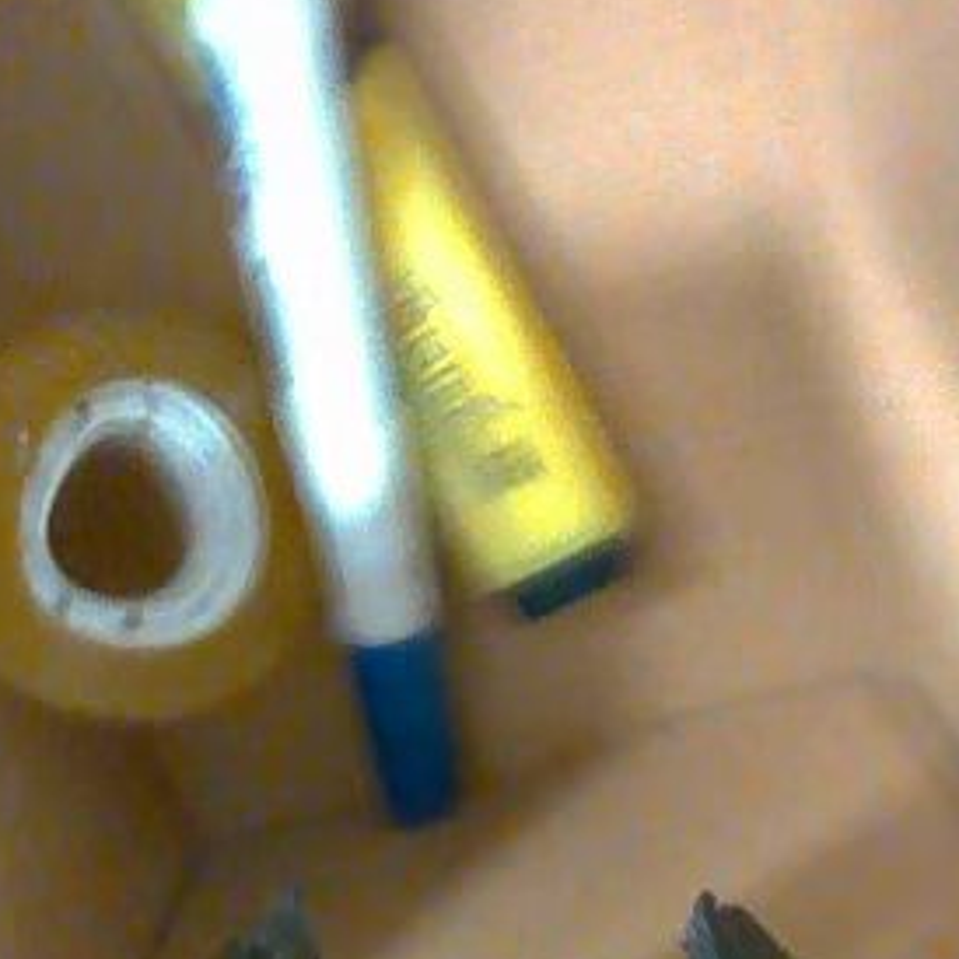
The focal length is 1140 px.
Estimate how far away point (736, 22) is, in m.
0.160
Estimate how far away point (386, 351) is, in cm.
16.0
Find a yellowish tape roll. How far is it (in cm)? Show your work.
Pixel: (103, 512)
Edge pixels: (45, 334), (153, 718)
Span in the image = sqrt((153 - 45)^2 + (718 - 334)^2) = 399 px
True span ≈ 5.5 cm
Distance = focal length * true span / span in the image = 1140 * 5.5 / 399 = 15.7 cm
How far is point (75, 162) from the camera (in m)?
0.169
